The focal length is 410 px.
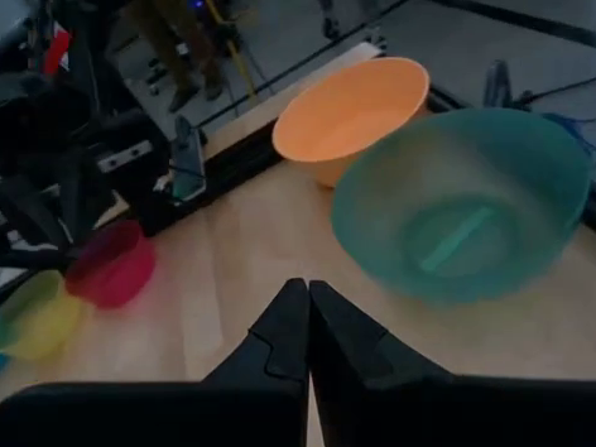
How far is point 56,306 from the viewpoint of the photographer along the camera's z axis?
48.7cm

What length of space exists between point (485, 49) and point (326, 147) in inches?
66.05

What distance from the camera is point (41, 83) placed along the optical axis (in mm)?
298

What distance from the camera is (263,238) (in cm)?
45.1

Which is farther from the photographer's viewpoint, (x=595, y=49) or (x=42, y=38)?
(x=595, y=49)

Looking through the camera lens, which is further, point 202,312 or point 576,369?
point 202,312

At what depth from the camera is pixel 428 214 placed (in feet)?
1.22

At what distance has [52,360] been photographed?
1.537 ft

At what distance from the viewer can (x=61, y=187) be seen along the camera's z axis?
0.29 metres

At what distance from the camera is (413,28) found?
7.389ft

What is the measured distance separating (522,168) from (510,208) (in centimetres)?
3.4

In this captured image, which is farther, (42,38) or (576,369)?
(42,38)

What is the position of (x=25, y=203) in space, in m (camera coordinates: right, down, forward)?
(-0.196, -0.014, 0.277)

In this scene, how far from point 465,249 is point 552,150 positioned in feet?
0.30

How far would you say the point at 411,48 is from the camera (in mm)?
2125

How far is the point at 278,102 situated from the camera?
0.64 meters

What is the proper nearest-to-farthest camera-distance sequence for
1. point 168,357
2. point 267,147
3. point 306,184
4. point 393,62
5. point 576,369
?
point 576,369, point 168,357, point 393,62, point 306,184, point 267,147

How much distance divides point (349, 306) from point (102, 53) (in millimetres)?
646

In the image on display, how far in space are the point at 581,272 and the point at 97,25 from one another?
0.66 metres

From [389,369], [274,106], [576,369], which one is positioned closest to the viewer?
[389,369]

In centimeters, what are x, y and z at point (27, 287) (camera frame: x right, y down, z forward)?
(-36.9, 8.7, 52.3)

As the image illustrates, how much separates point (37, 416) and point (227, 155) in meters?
0.56

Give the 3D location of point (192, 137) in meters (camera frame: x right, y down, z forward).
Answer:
(-0.164, -0.134, 0.623)
